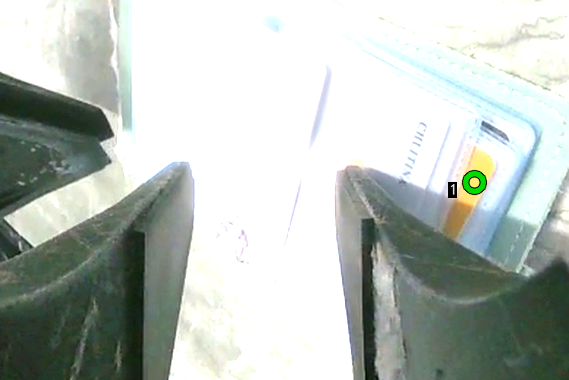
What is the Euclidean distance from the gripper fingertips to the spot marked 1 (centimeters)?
4.9

